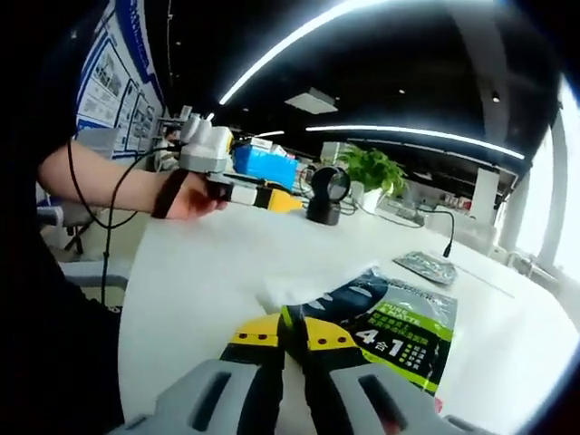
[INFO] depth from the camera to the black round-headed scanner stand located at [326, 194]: 43 cm.
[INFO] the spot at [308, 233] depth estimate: 36 cm.
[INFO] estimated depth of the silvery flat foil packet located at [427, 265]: 30 cm.
